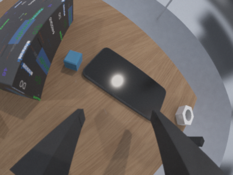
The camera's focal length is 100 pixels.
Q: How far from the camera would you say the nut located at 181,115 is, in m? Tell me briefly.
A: The nut located at 181,115 is at a depth of 0.162 metres.
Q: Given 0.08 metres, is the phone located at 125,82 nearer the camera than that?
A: no
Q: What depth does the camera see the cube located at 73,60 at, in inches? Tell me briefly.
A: Looking through the camera, the cube located at 73,60 is about 5.2 inches away.
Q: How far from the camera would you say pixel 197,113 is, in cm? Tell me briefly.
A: Measured from the camera, pixel 197,113 is 146.5 centimetres away.
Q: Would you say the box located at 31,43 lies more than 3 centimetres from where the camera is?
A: yes
